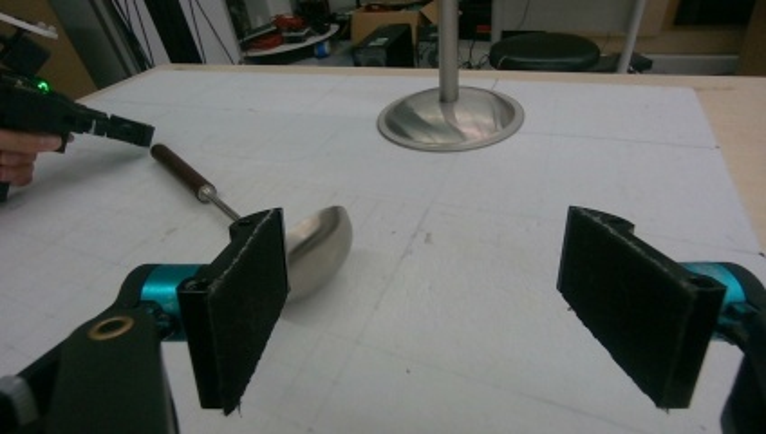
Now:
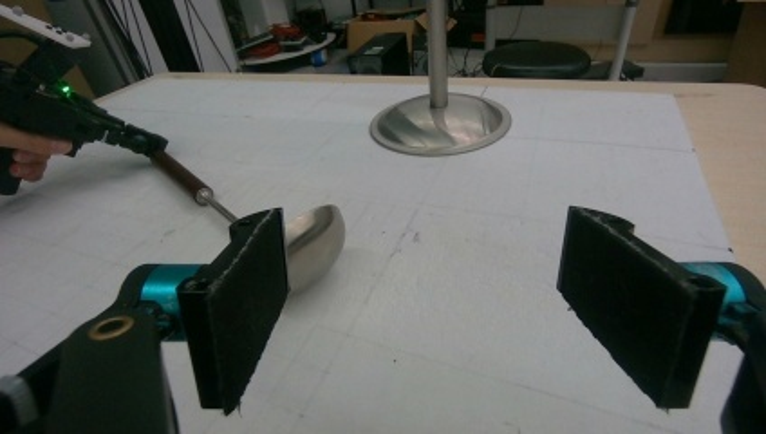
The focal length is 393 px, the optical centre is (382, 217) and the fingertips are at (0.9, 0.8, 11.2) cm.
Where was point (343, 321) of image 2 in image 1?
[353, 327]
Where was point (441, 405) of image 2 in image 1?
[458, 421]
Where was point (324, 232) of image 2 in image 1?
[330, 236]
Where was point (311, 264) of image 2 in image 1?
[317, 270]
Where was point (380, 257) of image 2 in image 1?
[390, 259]
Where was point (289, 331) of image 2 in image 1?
[296, 338]
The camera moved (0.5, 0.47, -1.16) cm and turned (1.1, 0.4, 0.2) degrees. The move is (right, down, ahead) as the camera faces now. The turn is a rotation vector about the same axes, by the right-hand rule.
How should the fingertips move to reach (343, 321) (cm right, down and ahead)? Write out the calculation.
Match in image 1: (353, 327)
Lens distortion: small
With the camera's turn undone = (353, 327) rotated by (-1.1, -0.4, -0.2) degrees = (350, 335)
Parallax in y = 335 - 321 = 14 px
Pixels from centre = 335 - 217 = 118 px
Depth = (focal length · move down - pixels from centre · move ahead) / parallax = (393 · 0.47 - 118 · (-1.16)) / 14 = (184.71 - (-136.88)) / 14 = 321.59 / 14 = 23.0 cm
Right of the camera = (x - centre x) · depth / focal length = (343 - 382) · 23.0 / 393 = -2.3 cm
Down from the camera = (y - centre y) · depth / focal length = (321 - 217) · 23.0 / 393 = 6.1 cm
From the fingertips = (right, down, depth) - fingertips = (-2.3, 6.1, 23.0) - (0.9, 0.8, 11.2) = (-3.2, 5.3, 11.8) cm
Would closing now pinch that exact spot? no
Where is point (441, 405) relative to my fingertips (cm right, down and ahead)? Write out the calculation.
Match in image 1: (458, 421)
Lens distortion: small
With the camera's turn undone = (458, 421) rotated by (-1.1, -0.4, -0.2) degrees = (457, 430)
Parallax in y = 430 - 405 = 25 px
Pixels from centre = 430 - 217 = 213 px
Depth = (focal length · move down - pixels from centre · move ahead) / parallax = (393 · 0.47 - 213 · (-1.16)) / 25 = (184.71 - (-247.08)) / 25 = 431.79 / 25 = 17.3 cm
Right of the camera = (x - centre x) · depth / focal length = (441 - 382) · 17.3 / 393 = 2.6 cm
Down from the camera = (y - centre y) · depth / focal length = (405 - 217) · 17.3 / 393 = 8.3 cm
From the fingertips = (right, down, depth) - fingertips = (2.6, 8.3, 17.3) - (0.9, 0.8, 11.2) = (1.7, 7.5, 6.1) cm
Would closing now pinch that exact spot? no
